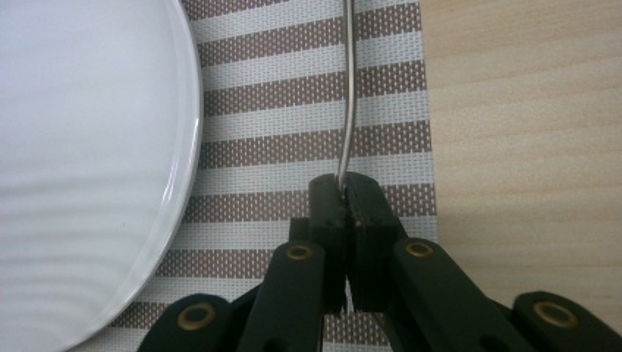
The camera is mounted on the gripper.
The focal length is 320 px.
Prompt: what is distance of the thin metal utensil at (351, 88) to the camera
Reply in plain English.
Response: The camera is separated from the thin metal utensil at (351, 88) by 11.5 cm.

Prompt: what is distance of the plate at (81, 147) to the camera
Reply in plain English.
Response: The camera is separated from the plate at (81, 147) by 15.0 cm.

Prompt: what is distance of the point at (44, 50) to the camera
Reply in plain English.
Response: The camera is separated from the point at (44, 50) by 15.9 cm.

